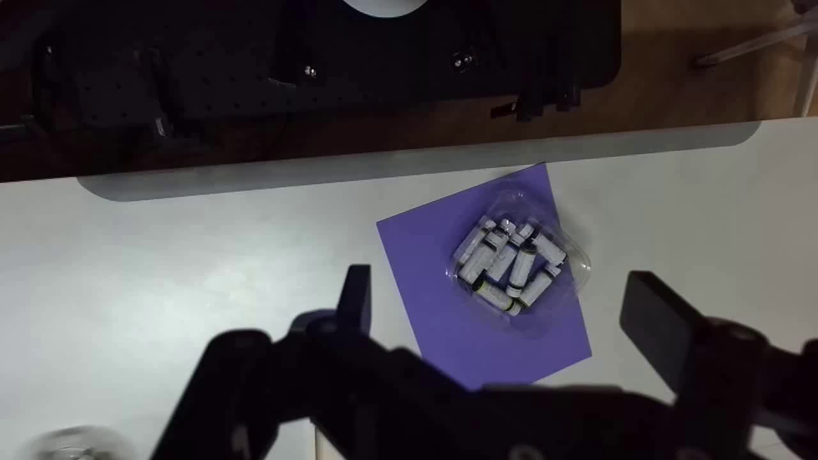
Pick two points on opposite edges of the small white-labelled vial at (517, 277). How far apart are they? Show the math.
Physical size ≈ 8.1 cm
Opposite edges: (510, 296), (530, 244)
Size in pixels = sqrt((530 - 510)^2 + (296 - 244)^2) = 56 px
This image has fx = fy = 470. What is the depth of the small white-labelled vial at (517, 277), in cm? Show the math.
Distance = focal length * physical size / size in pixels = 470 * 8.1 / 56 = 68.0 cm
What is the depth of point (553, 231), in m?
0.682
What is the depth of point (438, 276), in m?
0.674
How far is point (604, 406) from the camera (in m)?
0.092
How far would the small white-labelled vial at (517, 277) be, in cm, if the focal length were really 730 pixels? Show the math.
Distance = focal length * physical size / size in pixels = 730 * 8.1 / 56 = 105.6 cm
